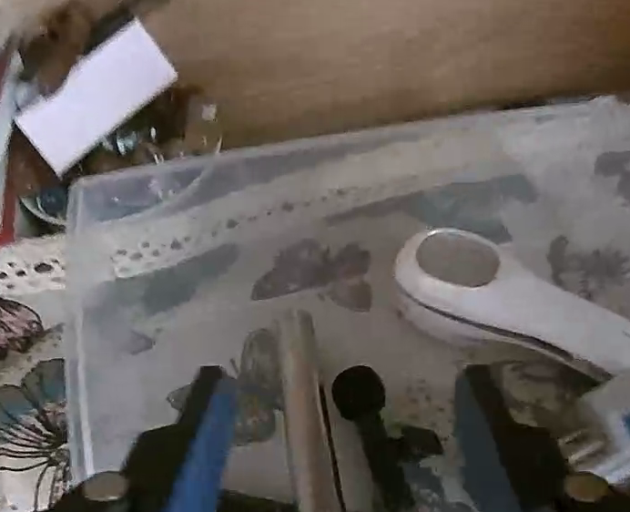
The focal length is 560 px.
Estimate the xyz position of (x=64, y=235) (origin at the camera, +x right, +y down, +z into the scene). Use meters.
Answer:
(-0.109, -0.008, 0.226)

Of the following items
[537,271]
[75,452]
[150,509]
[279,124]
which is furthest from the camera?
[279,124]

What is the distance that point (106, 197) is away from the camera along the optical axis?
0.206m

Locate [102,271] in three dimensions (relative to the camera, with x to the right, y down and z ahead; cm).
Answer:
(-9.4, 0.7, 23.5)

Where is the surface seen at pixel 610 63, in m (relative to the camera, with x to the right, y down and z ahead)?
(0.249, -0.163, 0.407)

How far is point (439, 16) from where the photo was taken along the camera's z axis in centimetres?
33.5

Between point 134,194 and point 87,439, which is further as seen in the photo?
point 134,194

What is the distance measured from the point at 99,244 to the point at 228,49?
143 millimetres

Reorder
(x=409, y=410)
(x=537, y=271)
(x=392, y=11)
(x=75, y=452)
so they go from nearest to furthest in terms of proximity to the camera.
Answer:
1. (x=75, y=452)
2. (x=409, y=410)
3. (x=537, y=271)
4. (x=392, y=11)

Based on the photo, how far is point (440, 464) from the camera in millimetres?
194

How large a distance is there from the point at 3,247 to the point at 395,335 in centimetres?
17.3

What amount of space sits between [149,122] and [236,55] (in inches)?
3.11

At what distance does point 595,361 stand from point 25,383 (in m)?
0.231

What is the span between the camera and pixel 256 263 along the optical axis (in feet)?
0.871

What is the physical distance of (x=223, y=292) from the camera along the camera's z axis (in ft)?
0.829

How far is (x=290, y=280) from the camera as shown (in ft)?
0.849

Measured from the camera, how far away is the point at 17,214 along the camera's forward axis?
230mm

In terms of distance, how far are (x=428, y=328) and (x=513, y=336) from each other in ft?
0.118

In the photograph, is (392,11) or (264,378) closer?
(264,378)

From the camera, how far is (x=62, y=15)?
0.226m

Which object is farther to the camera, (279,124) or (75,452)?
(279,124)

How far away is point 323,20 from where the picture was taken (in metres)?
0.313

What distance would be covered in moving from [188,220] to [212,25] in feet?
0.394
